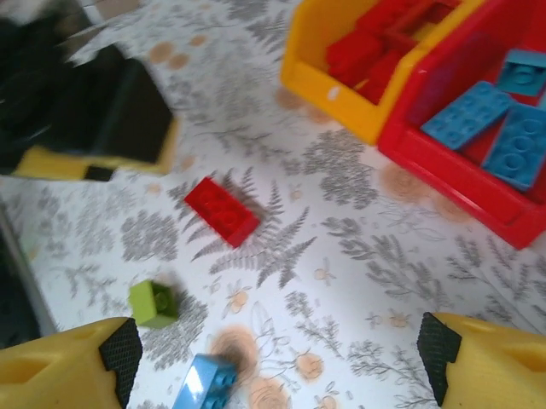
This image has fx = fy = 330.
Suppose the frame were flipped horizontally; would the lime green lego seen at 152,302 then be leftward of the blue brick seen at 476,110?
no
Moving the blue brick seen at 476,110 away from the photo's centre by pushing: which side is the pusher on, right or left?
left
